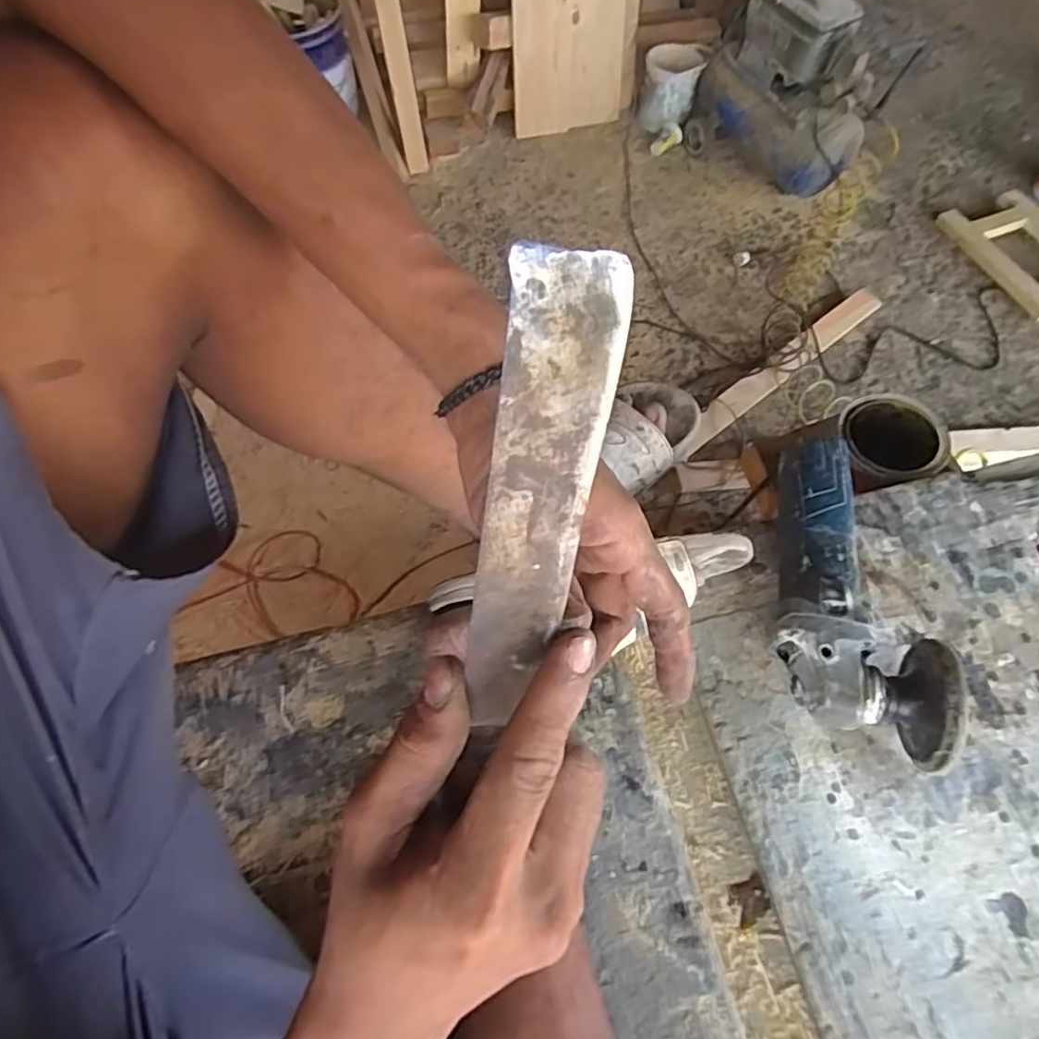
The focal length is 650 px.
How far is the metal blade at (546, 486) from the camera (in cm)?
18.3
